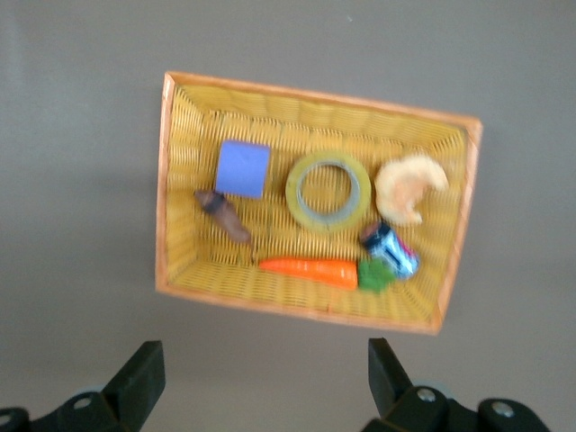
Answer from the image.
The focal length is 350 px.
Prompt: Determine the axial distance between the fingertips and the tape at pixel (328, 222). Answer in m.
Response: Approx. 0.326 meters.

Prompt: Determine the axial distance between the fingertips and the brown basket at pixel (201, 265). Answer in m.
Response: Approx. 0.331 meters.

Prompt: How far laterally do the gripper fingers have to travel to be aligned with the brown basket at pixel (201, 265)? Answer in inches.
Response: Just about 4.4 inches left.

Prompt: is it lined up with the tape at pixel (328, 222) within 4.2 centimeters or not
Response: nope

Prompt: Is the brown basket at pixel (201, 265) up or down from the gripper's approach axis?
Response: Move down.

